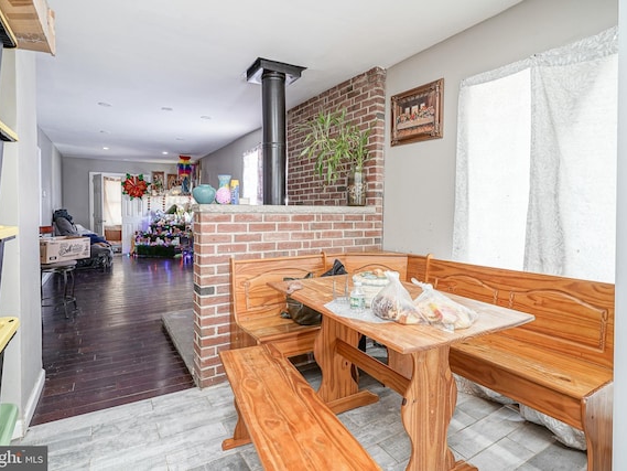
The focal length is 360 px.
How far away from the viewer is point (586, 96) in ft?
6.27

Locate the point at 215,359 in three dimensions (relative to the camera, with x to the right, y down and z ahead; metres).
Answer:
(-0.71, 0.90, 2.60)

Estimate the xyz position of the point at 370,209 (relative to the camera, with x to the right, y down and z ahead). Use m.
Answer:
(0.55, -0.25, 3.40)

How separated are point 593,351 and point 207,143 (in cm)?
736

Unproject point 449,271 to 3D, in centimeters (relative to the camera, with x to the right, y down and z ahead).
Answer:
(101, 27, 262)

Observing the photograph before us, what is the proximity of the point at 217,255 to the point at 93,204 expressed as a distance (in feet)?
31.1

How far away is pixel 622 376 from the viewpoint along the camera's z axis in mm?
675

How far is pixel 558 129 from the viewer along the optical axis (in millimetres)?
2038

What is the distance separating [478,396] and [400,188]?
5.86ft

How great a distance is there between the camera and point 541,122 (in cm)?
213

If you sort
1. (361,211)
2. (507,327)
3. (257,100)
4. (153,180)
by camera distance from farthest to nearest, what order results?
(153,180) > (257,100) > (361,211) > (507,327)

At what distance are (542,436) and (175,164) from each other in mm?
11175

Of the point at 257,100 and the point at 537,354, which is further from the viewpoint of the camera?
the point at 257,100

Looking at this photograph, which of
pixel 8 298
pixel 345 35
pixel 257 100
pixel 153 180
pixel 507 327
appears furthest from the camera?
pixel 153 180

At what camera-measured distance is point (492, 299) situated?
2311mm

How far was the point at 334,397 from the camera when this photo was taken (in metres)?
2.24

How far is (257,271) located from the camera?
2672 millimetres

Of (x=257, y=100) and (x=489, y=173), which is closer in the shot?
(x=489, y=173)

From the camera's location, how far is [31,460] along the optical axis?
4.56 ft

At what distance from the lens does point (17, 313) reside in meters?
1.89

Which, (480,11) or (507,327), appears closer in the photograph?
(507,327)

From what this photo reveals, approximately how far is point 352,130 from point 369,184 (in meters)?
0.58

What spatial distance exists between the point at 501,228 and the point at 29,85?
3.15 meters
